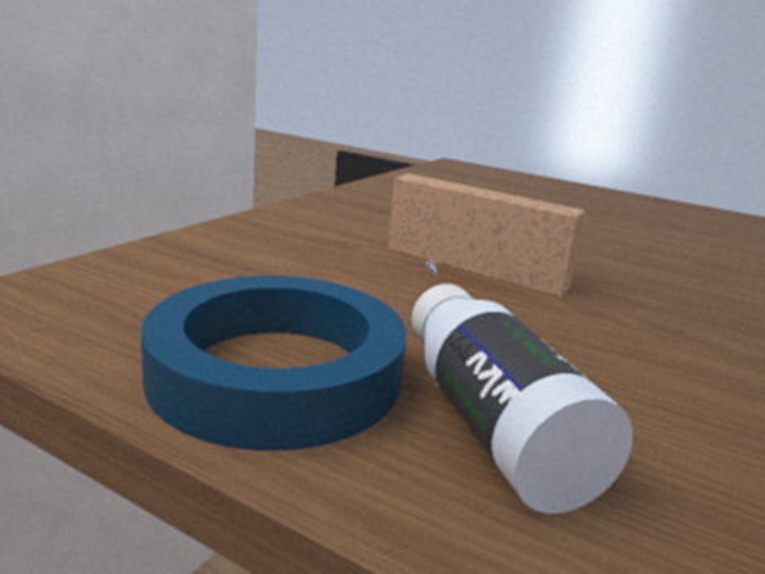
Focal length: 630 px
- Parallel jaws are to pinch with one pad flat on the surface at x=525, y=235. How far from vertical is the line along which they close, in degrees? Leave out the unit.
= 90
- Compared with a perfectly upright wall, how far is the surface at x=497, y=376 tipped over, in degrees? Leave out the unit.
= 43
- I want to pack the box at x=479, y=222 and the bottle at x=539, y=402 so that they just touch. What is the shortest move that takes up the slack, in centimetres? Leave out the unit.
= 10.8
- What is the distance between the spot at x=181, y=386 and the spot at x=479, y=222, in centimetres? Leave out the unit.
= 23.5
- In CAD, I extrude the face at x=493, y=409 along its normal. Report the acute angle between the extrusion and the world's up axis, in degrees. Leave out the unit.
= 70
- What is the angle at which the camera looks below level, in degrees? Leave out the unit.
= 22
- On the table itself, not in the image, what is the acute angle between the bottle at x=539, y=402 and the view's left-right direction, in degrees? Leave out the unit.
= 72
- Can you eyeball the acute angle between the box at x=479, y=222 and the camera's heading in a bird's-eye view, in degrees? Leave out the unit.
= 61
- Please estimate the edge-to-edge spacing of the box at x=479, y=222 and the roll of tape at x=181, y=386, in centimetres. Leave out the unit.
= 12.7
